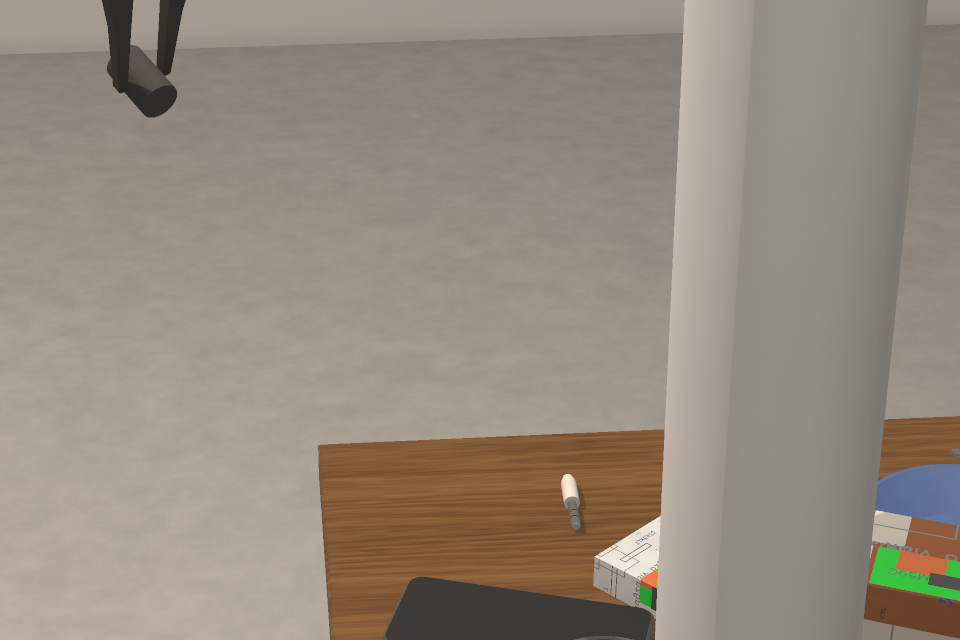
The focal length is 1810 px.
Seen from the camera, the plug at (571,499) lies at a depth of 1240 millimeters.
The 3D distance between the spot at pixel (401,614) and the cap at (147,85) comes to 396 millimeters.
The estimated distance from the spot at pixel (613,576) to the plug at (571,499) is 105 millimeters.
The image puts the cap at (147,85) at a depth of 880 millimeters.
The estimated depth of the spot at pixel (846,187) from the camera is 453 millimeters.
